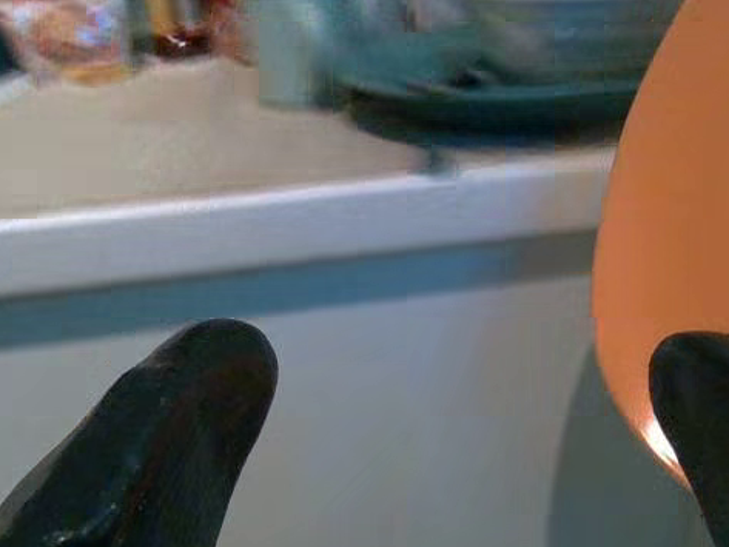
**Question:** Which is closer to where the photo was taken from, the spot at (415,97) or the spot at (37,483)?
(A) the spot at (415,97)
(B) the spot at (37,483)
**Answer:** B

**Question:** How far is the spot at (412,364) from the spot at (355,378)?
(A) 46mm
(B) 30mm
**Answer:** B

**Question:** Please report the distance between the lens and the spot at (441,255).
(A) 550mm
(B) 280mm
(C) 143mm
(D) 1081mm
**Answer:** B

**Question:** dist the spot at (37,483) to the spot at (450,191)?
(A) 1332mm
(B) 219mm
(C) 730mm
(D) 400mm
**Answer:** B

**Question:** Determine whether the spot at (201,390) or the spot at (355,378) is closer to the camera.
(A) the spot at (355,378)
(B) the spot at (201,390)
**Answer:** B

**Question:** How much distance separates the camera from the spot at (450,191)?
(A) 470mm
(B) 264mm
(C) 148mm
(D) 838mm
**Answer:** B

